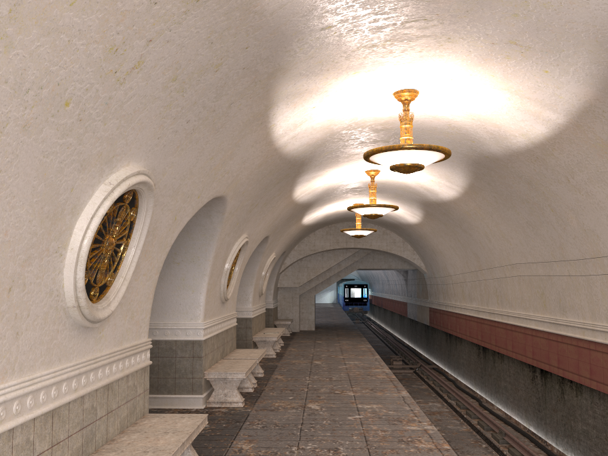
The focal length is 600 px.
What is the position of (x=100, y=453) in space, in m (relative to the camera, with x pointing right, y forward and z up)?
(-1.52, 4.49, -1.69)

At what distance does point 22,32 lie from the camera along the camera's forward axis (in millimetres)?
2519

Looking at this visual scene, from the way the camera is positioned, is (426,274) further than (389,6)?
Yes

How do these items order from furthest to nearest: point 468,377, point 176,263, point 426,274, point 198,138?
point 426,274
point 468,377
point 176,263
point 198,138

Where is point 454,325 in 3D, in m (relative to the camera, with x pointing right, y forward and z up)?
(4.42, 17.59, -2.86)

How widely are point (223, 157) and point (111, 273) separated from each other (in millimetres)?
2006

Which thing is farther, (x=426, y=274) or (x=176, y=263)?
(x=426, y=274)

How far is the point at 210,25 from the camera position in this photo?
12.5ft

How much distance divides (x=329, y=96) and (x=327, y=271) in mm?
16537

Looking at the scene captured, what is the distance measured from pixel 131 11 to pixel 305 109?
149 inches

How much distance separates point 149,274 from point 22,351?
2309 millimetres

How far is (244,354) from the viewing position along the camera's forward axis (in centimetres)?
1093

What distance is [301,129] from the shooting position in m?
7.46

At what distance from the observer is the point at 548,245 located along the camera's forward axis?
954cm

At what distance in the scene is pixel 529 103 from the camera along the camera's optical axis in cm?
657

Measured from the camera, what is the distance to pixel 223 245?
907 centimetres

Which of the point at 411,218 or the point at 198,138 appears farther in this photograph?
the point at 411,218

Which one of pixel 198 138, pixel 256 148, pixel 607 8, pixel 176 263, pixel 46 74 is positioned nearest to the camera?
pixel 46 74

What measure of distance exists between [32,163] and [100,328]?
1947 mm

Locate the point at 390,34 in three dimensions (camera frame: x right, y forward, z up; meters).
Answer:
(0.77, 5.34, 1.71)

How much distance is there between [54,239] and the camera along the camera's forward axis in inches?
143

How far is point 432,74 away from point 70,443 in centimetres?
490

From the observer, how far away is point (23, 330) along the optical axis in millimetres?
3461
